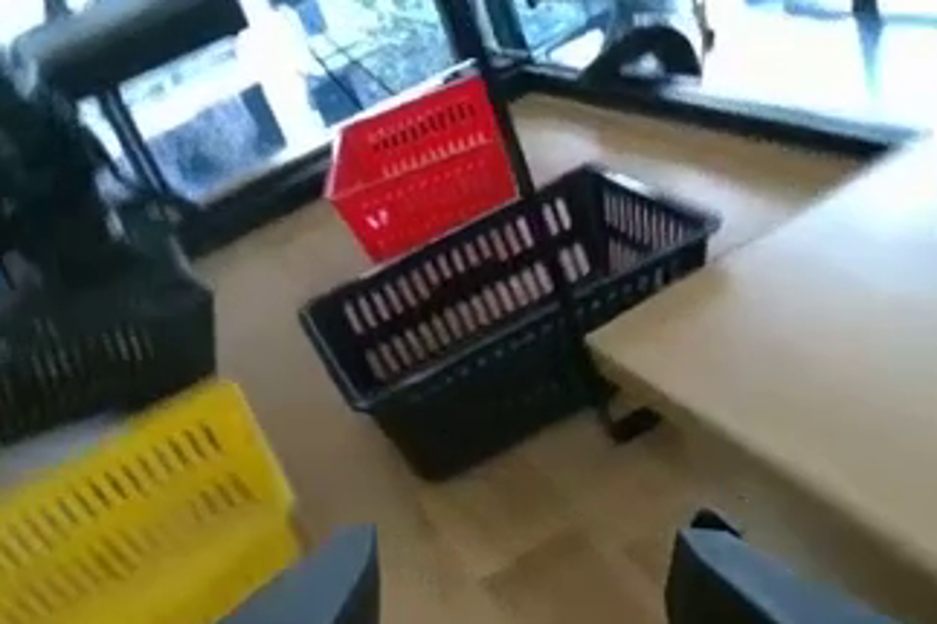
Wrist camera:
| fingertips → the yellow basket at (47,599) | 33 cm |
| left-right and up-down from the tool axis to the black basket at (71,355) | 19 cm to the left and 8 cm down |
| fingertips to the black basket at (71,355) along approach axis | 33 cm |
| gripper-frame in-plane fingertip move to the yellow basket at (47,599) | 17 cm to the left and 16 cm down |
